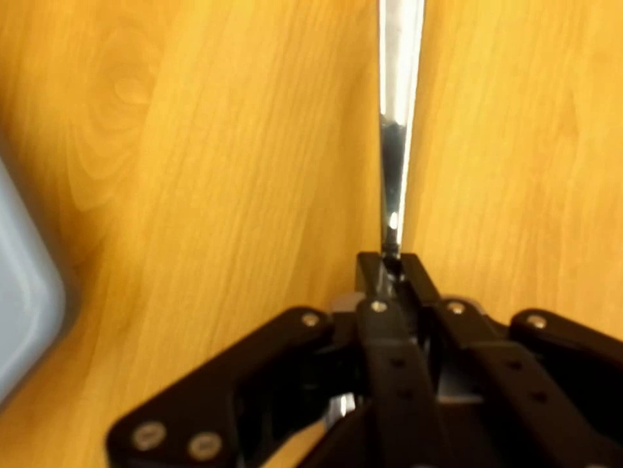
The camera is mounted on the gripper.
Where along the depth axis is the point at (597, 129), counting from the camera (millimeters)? 190
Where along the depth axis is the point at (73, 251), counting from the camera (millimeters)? 201
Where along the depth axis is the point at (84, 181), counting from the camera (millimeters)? 202
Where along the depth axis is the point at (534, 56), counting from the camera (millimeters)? 194
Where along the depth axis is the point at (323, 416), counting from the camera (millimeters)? 122
